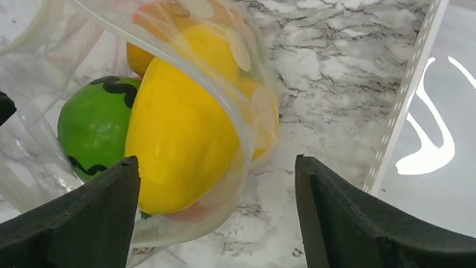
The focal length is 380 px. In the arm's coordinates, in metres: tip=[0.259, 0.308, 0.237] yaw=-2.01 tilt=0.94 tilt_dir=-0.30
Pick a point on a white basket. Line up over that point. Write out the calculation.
White basket: at (467, 178)
Where the gripper would land: (275, 150)
Error right in the picture ≈ 0.169 m
Error up in the picture ≈ -0.028 m
Picture right, in the arm's axes = (cos(yaw), sin(yaw)) = (cos(-2.01), sin(-2.01)) = (-0.425, -0.905)
Picture up, in the arm's axes = (-sin(yaw), cos(yaw)) = (0.905, -0.425)
Move = error right × picture right + error up × picture up = 0.169 × (-0.425, -0.905) + (-0.028) × (0.905, -0.425) = (-0.097, -0.141) m
New position = tip + move = (0.259, 0.308) + (-0.097, -0.141) = (0.162, 0.167) m
Length of the move = √((-0.097)² + (-0.141)²) = 0.171 m
Lined up before the move (within 0.02 m)? 0.171 ≥ 0.02, so no
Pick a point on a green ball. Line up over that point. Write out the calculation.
Green ball: at (94, 117)
Where the gripper would land: (275, 150)
Error right in the picture ≈ -0.097 m
Error up in the picture ≈ 0.026 m
Picture right, in the arm's axes = (cos(yaw), sin(yaw)) = (cos(-2.01), sin(-2.01)) = (-0.425, -0.905)
Picture up, in the arm's axes = (-sin(yaw), cos(yaw)) = (0.905, -0.425)
Move = error right × picture right + error up × picture up = -0.097 × (-0.425, -0.905) + 0.026 × (0.905, -0.425) = (0.065, 0.077) m
New position = tip + move = (0.259, 0.308) + (0.065, 0.077) = (0.324, 0.385) m
Length of the move = √(0.065² + 0.077²) = 0.101 m
Lined up before the move (within 0.02 m)? 0.101 ≥ 0.02, so no
